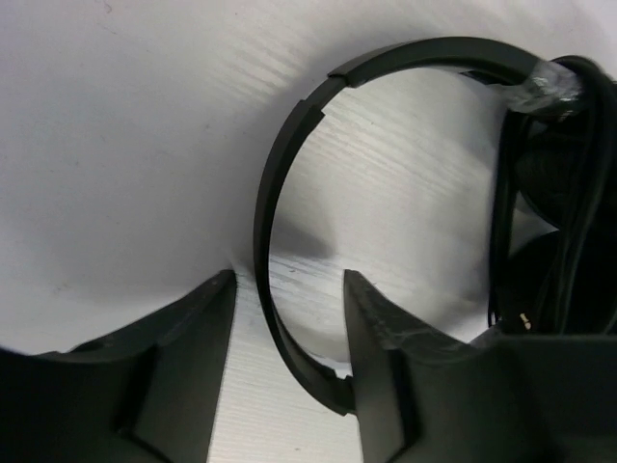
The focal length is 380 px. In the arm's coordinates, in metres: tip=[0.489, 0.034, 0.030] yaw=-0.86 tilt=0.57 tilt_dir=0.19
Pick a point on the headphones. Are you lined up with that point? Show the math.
Headphones: pixel (555, 286)
Where the gripper would land: (282, 269)
Gap right in the picture ≈ 0.086 m
Gap up in the picture ≈ 0.005 m (measured parallel to the ground, though from here the point appears below the landing spot)
Picture right, in the arm's axes = (cos(yaw), sin(yaw)) = (cos(-0.86), sin(-0.86)) = (0.652, -0.758)
Picture up, in the arm's axes = (-sin(yaw), cos(yaw)) = (0.758, 0.652)
Move = gap right · picture right + gap up · picture up = 0.086 · (0.652, -0.758) + 0.005 · (0.758, 0.652) = (0.060, -0.062) m
New position = tip + move = (0.489, 0.034) + (0.060, -0.062) = (0.549, -0.028) m
Length of the move = √(0.060² + (-0.062)²) = 0.086 m
Lined up (within 0.02 m)? 0.086 ≥ 0.02, so no
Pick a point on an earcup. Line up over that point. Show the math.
Earcup: pixel (525, 272)
Where the gripper would land: (282, 269)
Gap right in the picture ≈ 0.112 m
Gap up in the picture ≈ -0.011 m
Picture right, in the arm's axes = (cos(yaw), sin(yaw)) = (cos(-0.86), sin(-0.86)) = (0.652, -0.758)
Picture up, in the arm's axes = (-sin(yaw), cos(yaw)) = (0.758, 0.652)
Move = gap right · picture right + gap up · picture up = 0.112 · (0.652, -0.758) + (-0.011) · (0.758, 0.652) = (0.065, -0.092) m
New position = tip + move = (0.489, 0.034) + (0.065, -0.092) = (0.554, -0.058) m
Length of the move = √(0.065² + (-0.092)²) = 0.113 m
Lined up already (within 0.02 m)? 0.113 ≥ 0.02, so no
